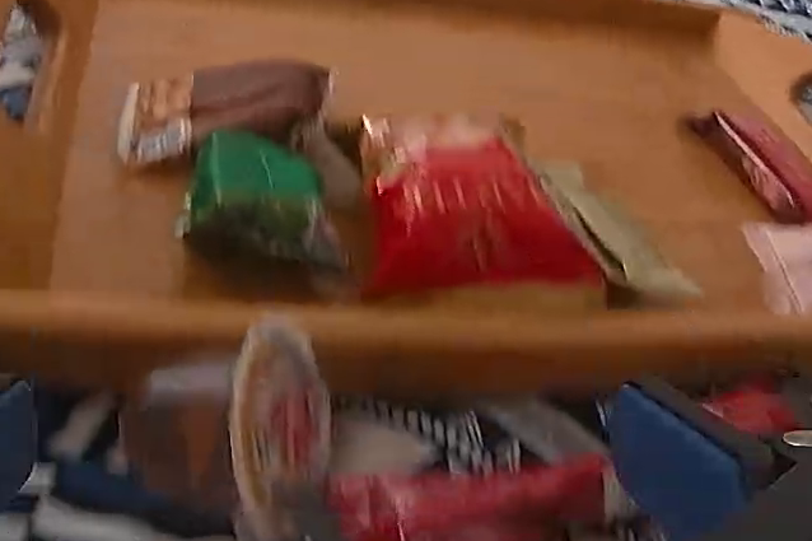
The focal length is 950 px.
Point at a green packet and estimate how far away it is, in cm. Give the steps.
Pixel: (255, 199)
Edge pixels: (187, 188), (322, 204)
Size in the image = √((322 − 187)² + (204 − 188)²) = 136 px
True size ≈ 3.5 cm
Depth = focal length × true size ÷ size in the image = 950 × 3.5 ÷ 136 = 24.4 cm
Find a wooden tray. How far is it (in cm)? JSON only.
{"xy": [551, 66], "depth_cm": 40.9}
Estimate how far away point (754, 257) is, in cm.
30.0
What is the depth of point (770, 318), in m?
0.243
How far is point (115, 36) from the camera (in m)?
0.364
